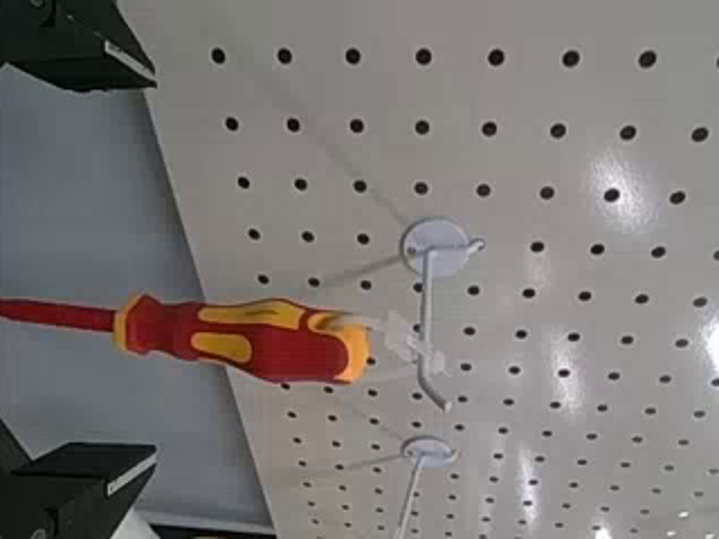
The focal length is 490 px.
Find the screwdriver. Give the pixel, then the depth in m.
Answer: [228, 337], 0.179 m
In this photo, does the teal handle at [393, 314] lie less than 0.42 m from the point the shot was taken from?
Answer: No teal handle in view, so I can't say.
